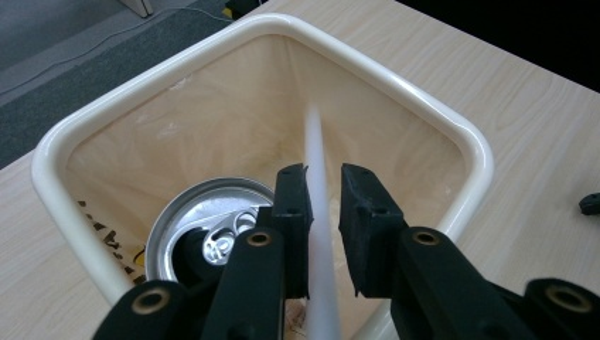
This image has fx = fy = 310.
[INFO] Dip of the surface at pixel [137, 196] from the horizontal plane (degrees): 74°
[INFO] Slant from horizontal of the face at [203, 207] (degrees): 7°
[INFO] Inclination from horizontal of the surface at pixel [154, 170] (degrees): 81°
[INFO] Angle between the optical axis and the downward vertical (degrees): 29°
